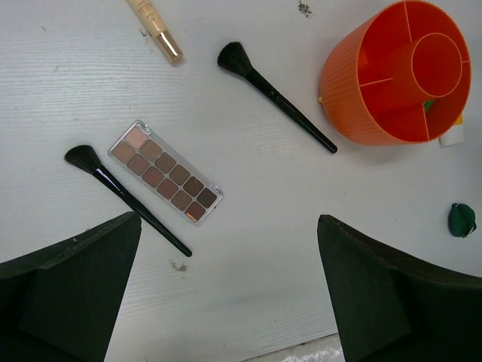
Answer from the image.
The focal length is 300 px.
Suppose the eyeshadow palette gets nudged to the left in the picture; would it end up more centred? no
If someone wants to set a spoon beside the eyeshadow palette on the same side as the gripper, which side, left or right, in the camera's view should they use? right
